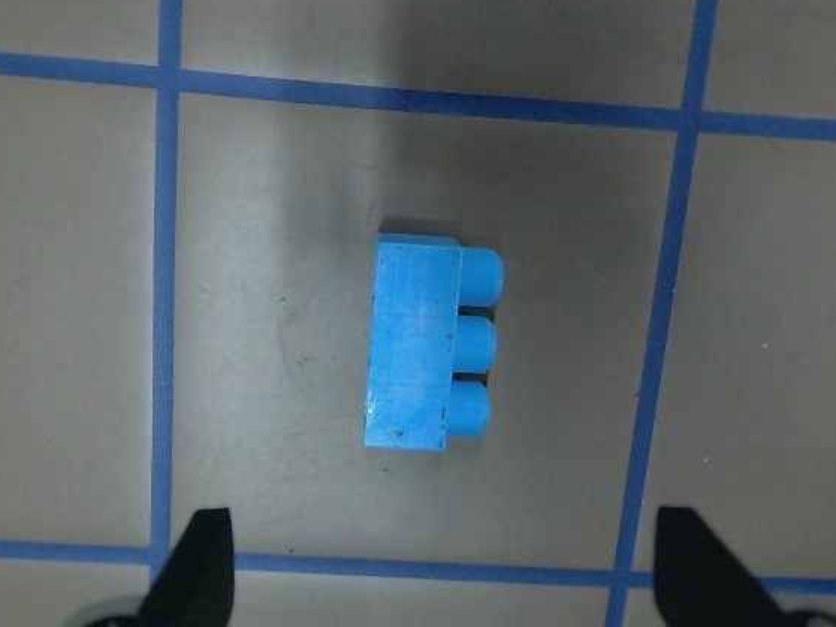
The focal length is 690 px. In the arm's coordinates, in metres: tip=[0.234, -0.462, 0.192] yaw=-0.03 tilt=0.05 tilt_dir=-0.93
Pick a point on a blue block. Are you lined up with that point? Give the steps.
Blue block: at (428, 359)
Spot straight below the gripper: (413, 348)
Offset right in the image ≈ 0.006 m
Offset up in the image ≈ -0.006 m
Image right, in the arm's axes = (cos(yaw), sin(yaw)) = (cos(-0.03), sin(-0.03)) = (1.000, -0.030)
Image up, in the arm's axes = (-sin(yaw), cos(yaw)) = (0.030, 1.000)
Move = offset right · image right + offset up · image up = 0.006 · (1.000, -0.030) + (-0.006) · (0.030, 1.000) = (0.006, -0.006) m
New position = tip + move = (0.234, -0.462) + (0.006, -0.006) = (0.240, -0.468) m
Length of the move = √(0.006² + (-0.006)²) = 0.008 m
Lined up (within 0.02 m)? 0.008 < 0.02, so yes
